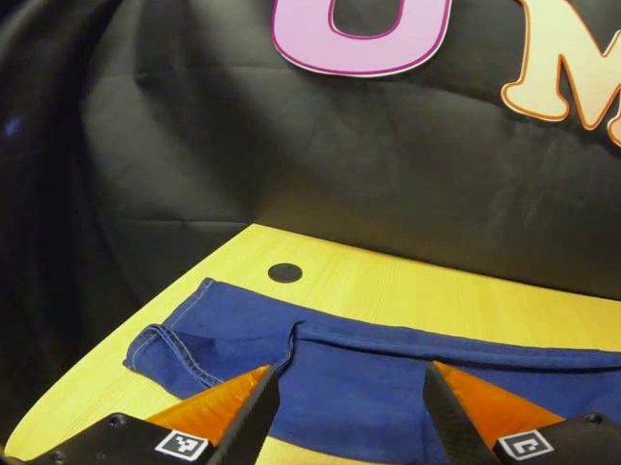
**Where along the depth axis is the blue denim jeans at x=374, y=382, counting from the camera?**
29 centimeters.

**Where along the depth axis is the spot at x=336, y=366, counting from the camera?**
31 centimeters.

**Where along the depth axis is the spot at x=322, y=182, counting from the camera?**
52 centimeters.

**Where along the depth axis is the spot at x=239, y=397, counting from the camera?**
10 centimeters.

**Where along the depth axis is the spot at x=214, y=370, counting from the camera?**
27 centimeters.

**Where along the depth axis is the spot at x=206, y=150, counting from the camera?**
56 centimeters.

